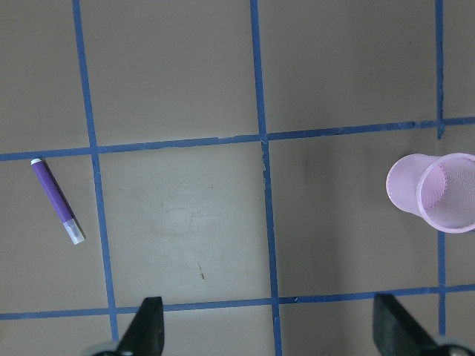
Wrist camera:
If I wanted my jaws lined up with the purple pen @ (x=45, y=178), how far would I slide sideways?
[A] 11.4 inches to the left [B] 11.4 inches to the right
A
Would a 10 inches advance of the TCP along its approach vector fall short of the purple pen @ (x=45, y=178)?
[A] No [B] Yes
B
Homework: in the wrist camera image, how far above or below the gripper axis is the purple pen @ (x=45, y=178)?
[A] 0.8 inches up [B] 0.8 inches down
A
